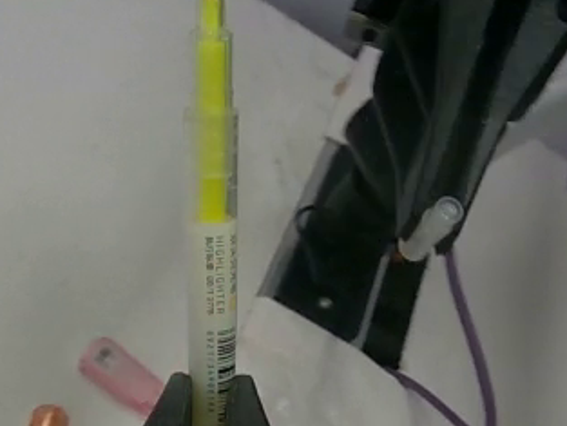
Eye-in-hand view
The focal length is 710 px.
**Question:** How far would I have to move to get from the yellow pen at (216, 251) to the point at (392, 13) in a straight line?
**Answer:** about 17.1 centimetres

**Question:** If I'm looking through this camera, how far away is the yellow pen at (216, 251)?
**Answer:** about 12.8 centimetres

**Question:** How much distance separates the camera from the point at (11, 220)?
**Answer:** about 46.6 centimetres

